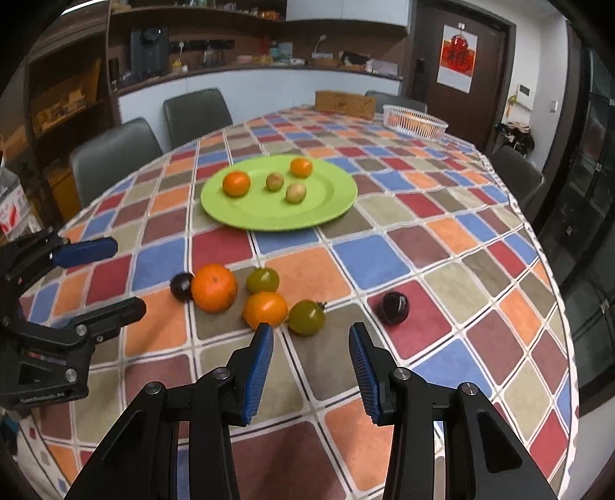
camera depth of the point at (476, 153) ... 69.5 cm
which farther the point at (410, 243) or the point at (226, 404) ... the point at (410, 243)
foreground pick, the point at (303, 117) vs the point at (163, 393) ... the point at (163, 393)
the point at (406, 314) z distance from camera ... 18.1 cm
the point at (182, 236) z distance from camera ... 26.1 cm
